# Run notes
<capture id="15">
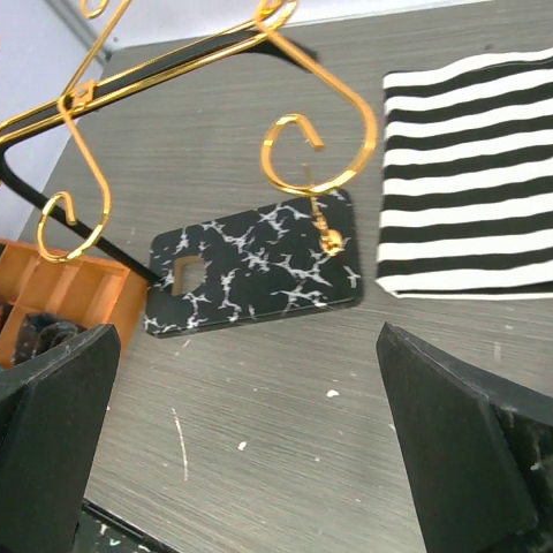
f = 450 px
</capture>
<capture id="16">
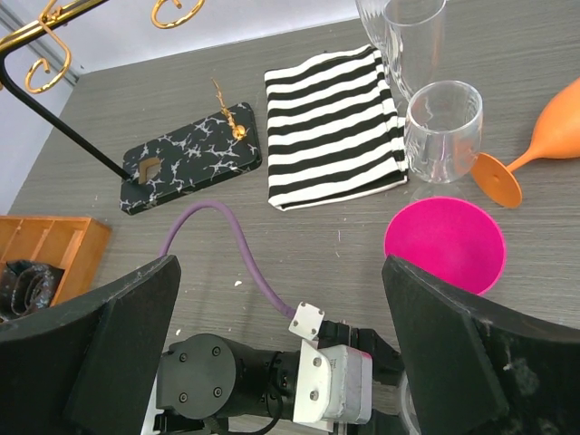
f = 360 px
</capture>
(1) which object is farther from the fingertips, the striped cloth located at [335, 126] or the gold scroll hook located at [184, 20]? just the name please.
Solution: striped cloth
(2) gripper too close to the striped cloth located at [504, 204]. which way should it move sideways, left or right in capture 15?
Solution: left
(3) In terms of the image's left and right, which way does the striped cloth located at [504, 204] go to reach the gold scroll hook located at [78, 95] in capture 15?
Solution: left
